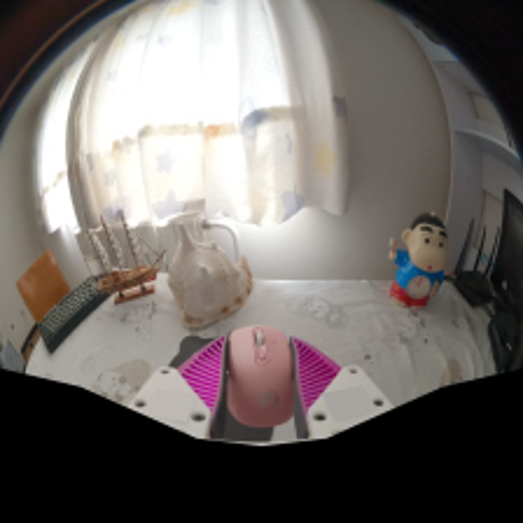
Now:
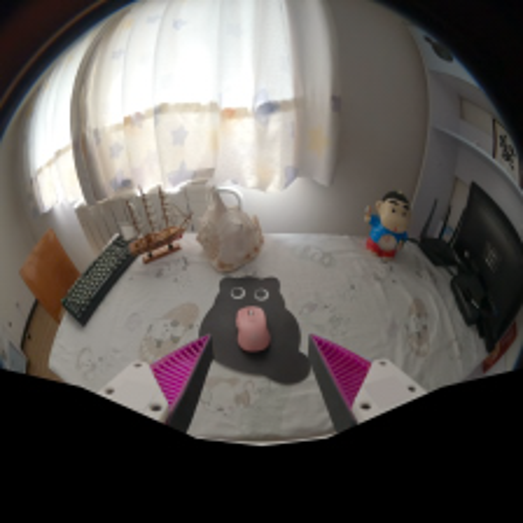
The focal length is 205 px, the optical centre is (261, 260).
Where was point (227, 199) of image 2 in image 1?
[221, 236]
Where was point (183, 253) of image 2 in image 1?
[154, 297]
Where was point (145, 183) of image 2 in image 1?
[133, 214]
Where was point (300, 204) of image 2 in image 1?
[309, 241]
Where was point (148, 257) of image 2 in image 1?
[118, 297]
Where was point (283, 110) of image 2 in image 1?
[274, 120]
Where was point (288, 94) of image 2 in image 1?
[279, 101]
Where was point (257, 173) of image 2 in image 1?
[250, 203]
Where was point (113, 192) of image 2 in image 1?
[106, 222]
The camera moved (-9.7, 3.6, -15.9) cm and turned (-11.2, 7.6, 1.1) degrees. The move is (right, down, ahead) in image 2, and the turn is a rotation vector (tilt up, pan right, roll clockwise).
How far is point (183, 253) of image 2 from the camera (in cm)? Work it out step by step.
In image 1: (154, 297)
Lens distortion: too large to triangulate
Depth ≈ 60.8 cm
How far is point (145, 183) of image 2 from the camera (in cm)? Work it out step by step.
In image 1: (133, 214)
Lens distortion: too large to triangulate
Depth ≈ 72.6 cm
